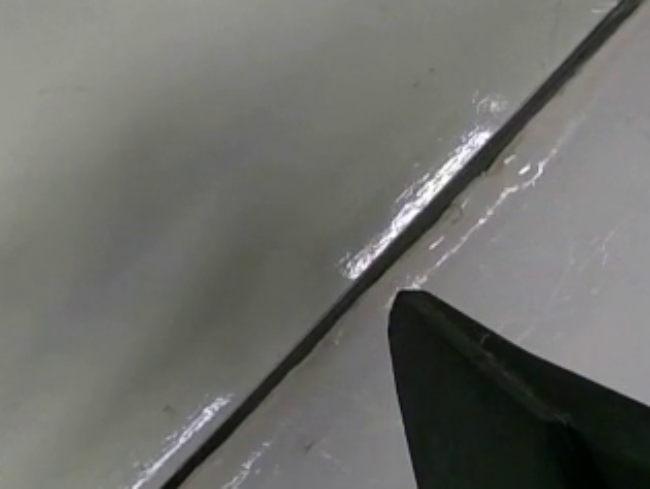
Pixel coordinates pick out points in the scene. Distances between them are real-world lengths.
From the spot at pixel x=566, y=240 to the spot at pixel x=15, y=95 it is 7.8 in.
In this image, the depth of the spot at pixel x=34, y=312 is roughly 9.6 in.
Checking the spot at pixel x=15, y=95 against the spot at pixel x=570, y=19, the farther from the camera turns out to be the spot at pixel x=570, y=19.
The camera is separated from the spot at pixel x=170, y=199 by 10.1 in.
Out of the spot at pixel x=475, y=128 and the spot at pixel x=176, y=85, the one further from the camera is the spot at pixel x=475, y=128.
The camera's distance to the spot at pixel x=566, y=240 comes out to 12.1 in.
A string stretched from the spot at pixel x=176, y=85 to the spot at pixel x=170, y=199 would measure 1.4 in.
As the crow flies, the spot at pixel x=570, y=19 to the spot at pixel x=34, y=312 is 8.5 in.
